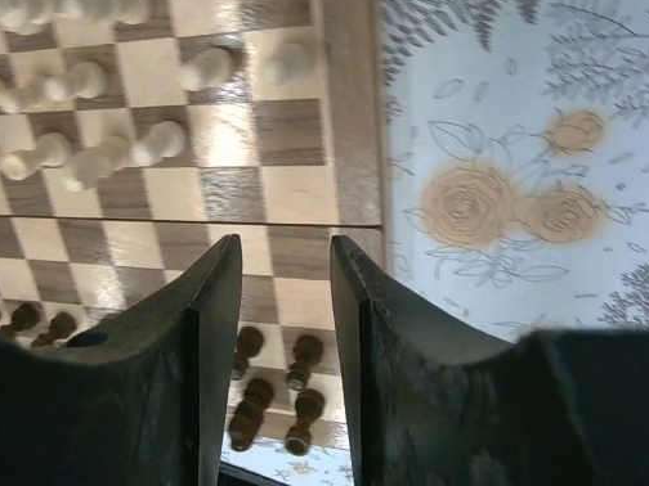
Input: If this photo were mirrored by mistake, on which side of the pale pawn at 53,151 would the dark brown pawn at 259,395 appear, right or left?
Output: Left.
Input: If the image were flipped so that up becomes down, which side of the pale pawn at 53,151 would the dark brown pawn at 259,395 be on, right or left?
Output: Right.
